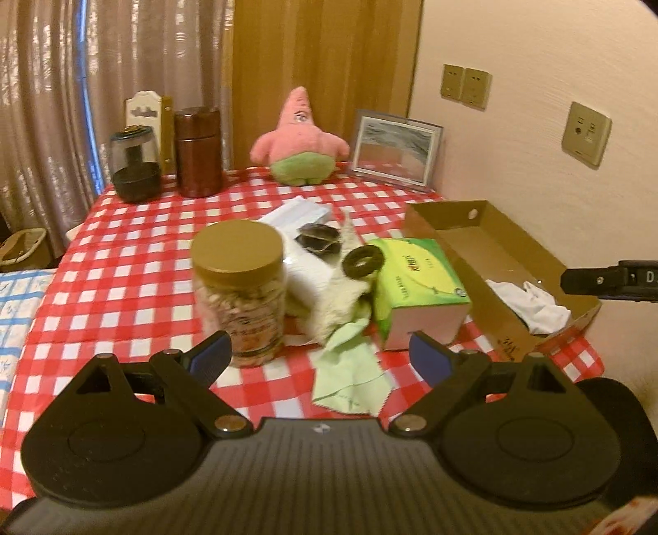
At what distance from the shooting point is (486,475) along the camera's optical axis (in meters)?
0.039

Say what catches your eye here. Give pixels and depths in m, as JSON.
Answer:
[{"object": "green cloth", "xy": [349, 378], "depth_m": 0.311}, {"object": "checked table", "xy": [123, 263], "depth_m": 0.446}, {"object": "nut jar", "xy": [240, 287], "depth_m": 0.267}]

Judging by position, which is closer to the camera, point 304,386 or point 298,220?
point 304,386

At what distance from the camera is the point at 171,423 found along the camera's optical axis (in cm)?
5.4

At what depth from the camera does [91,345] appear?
0.310 metres

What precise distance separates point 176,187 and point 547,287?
0.835 m

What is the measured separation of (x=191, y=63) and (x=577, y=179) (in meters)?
1.582

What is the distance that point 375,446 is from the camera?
51 mm

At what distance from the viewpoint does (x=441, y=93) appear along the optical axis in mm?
662

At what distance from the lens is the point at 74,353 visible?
0.959ft

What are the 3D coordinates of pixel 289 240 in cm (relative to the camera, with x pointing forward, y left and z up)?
(40.5, 4.1, 2.7)

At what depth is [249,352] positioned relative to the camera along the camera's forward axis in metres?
0.316

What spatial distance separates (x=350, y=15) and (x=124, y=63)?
47.71 inches

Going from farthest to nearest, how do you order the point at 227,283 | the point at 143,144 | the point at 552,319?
the point at 143,144 → the point at 552,319 → the point at 227,283

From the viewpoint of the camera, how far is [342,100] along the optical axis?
75.2 centimetres

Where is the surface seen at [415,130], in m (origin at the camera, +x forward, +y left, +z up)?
(0.681, -0.230, 0.319)

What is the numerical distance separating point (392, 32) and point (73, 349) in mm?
978

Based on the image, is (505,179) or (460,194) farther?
(460,194)
